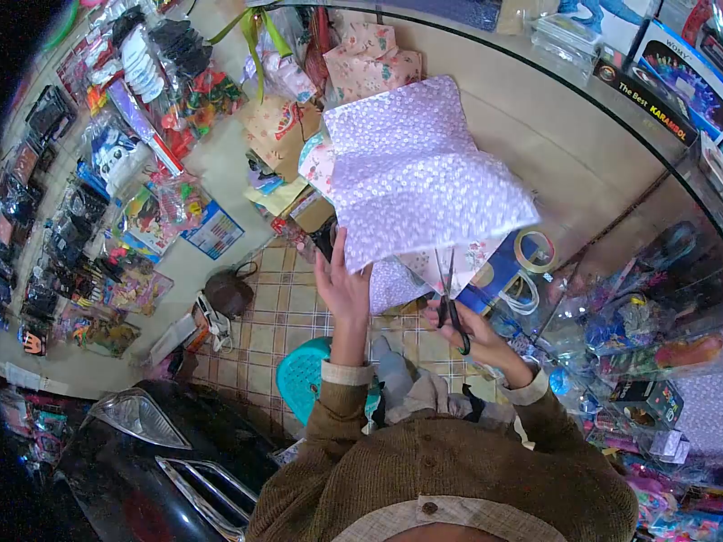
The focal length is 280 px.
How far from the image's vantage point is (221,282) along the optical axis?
1.560 meters

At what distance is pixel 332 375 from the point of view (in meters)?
0.399

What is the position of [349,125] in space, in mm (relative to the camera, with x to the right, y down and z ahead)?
(-39, -337, 585)

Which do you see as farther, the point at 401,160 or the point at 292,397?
the point at 292,397

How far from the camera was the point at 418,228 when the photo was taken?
403 millimetres

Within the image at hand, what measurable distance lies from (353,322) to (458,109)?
0.486 meters

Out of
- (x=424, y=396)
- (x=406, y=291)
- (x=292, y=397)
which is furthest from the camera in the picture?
(x=406, y=291)

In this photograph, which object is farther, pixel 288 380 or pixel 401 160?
pixel 288 380

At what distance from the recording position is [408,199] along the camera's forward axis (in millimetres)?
445

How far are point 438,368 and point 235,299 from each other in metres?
1.238

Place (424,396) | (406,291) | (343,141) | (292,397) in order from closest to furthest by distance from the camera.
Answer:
1. (424,396)
2. (343,141)
3. (292,397)
4. (406,291)

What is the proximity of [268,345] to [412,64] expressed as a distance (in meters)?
1.527

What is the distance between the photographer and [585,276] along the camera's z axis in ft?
1.553

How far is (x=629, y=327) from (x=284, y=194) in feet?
3.985

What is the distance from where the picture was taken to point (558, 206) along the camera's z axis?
18.75 inches

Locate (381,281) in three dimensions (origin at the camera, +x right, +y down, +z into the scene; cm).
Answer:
(8.1, 4.4, 114.7)

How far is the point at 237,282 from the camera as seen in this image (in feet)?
5.287

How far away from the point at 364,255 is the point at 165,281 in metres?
1.416

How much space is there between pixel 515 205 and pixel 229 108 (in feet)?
3.251

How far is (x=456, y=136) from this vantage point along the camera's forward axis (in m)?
0.549

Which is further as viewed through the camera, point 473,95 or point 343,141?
point 343,141

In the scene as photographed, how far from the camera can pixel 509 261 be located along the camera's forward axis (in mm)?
605

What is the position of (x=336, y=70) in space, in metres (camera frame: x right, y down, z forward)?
(-0.077, -0.461, 0.519)
